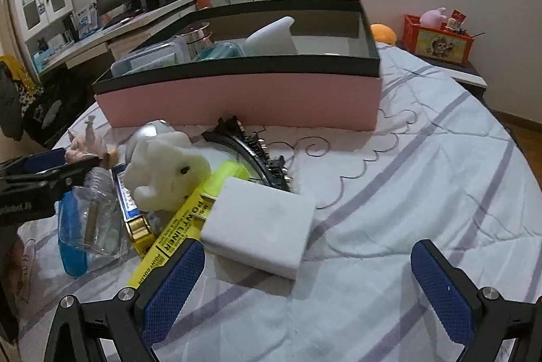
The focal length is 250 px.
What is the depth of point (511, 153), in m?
0.159
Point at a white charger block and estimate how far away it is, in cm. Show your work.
Pixel: (258, 226)
Edges: (245, 263), (270, 187)
Apparent span = sqrt((270 - 245)^2 + (263 - 187)^2) = 80 px
True span: about 3.9 cm
Depth = focal length * true span / apparent span = 250 * 3.9 / 80 = 12.2 cm
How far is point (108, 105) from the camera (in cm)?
19.2
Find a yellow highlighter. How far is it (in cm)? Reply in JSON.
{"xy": [185, 225], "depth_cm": 12.5}
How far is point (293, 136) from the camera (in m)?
0.183
